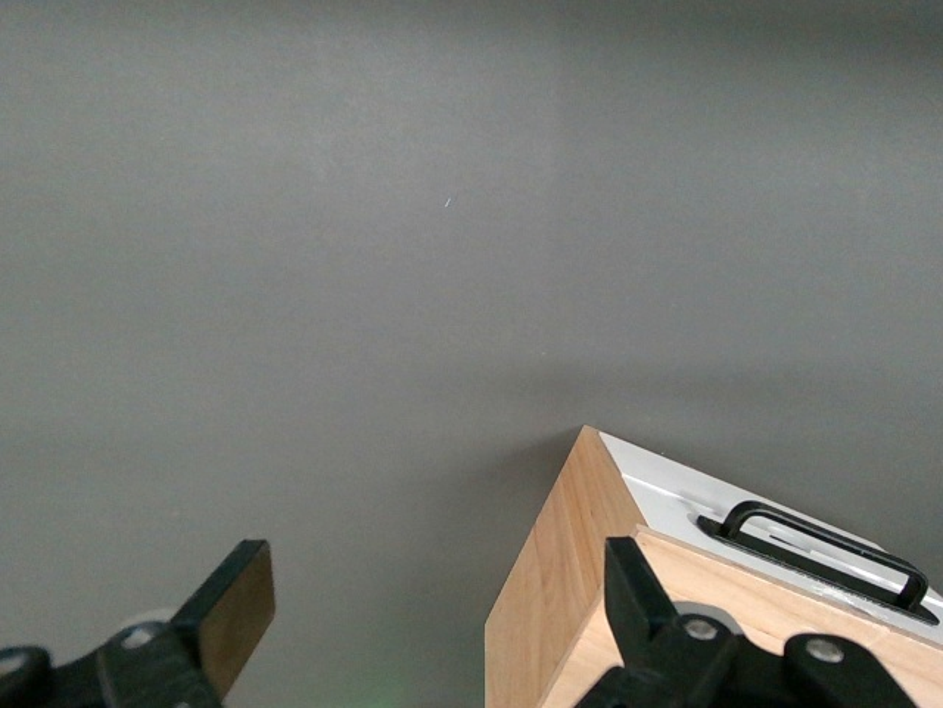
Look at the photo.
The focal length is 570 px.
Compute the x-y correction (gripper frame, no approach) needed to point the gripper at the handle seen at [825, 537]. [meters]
Right 0.272 metres, then down 0.093 metres
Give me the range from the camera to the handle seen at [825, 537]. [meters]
0.424 metres
